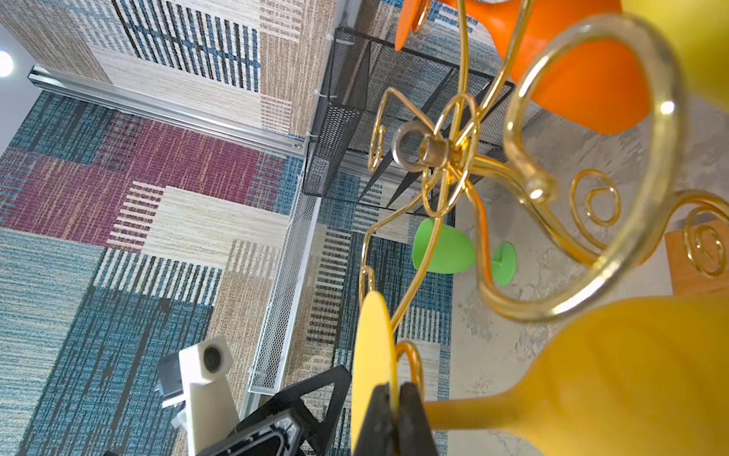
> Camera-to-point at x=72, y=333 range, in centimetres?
approximately 67 centimeters
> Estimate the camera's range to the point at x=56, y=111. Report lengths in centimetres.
approximately 77 centimeters
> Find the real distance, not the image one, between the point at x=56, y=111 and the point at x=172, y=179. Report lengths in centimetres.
approximately 25 centimeters
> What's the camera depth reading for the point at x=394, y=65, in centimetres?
approximately 59 centimeters
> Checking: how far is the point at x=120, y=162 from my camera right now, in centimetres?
approximately 77 centimeters
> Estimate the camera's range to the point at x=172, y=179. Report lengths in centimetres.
approximately 79 centimeters
